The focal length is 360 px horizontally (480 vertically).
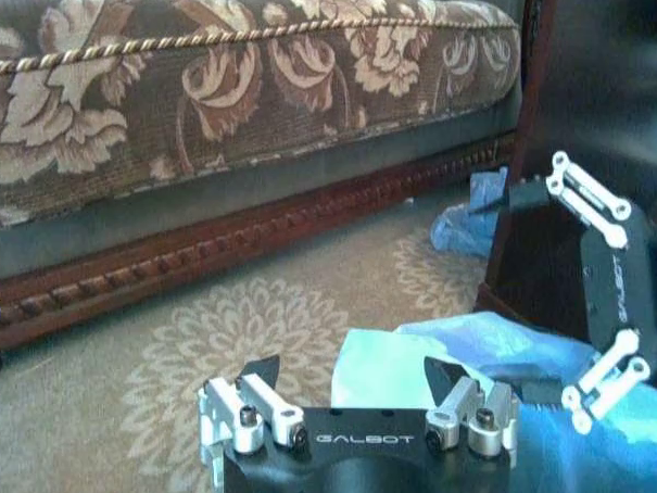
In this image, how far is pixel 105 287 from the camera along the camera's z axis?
62.3cm

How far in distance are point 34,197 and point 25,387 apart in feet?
0.988

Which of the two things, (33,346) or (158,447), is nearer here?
(158,447)

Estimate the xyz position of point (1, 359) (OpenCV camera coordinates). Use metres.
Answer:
(-0.600, 0.157, 0.654)

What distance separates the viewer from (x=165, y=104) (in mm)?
541

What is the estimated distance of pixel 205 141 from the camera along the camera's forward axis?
1.908 ft

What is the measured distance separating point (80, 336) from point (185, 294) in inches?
7.82

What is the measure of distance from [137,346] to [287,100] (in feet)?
1.495

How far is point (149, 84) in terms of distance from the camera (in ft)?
1.723

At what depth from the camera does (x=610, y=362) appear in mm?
227

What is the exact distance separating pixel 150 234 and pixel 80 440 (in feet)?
0.888

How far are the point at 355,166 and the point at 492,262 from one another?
0.354m

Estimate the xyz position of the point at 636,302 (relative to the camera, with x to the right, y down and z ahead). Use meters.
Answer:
(0.200, 0.027, 0.221)

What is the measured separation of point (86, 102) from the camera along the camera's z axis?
1.597ft

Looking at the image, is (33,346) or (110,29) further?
(33,346)

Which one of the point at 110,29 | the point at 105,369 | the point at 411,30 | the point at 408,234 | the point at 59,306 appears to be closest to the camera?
the point at 110,29

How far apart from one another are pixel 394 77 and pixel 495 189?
16.58 inches

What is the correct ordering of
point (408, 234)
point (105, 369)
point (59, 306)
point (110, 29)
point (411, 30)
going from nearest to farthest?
point (110, 29)
point (59, 306)
point (105, 369)
point (411, 30)
point (408, 234)

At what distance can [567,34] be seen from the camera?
1.853 feet

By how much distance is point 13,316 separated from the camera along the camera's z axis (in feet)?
1.838

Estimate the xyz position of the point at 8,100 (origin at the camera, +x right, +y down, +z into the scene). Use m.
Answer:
(-0.398, -0.136, 0.445)

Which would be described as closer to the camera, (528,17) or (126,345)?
(126,345)

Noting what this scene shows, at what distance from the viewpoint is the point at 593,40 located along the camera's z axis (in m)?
0.600
